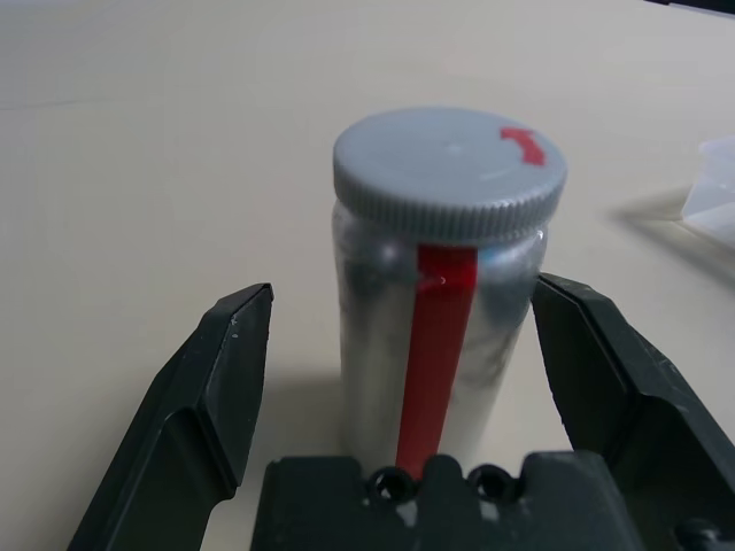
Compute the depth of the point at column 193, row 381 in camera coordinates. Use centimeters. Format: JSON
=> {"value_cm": 8.1}
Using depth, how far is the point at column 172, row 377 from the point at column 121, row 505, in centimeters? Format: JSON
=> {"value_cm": 2.4}
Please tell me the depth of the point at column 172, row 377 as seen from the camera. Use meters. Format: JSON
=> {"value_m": 0.082}
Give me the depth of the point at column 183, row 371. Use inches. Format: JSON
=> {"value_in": 3.3}
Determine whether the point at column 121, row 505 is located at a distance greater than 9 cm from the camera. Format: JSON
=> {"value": false}
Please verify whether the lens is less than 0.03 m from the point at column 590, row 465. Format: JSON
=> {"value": false}
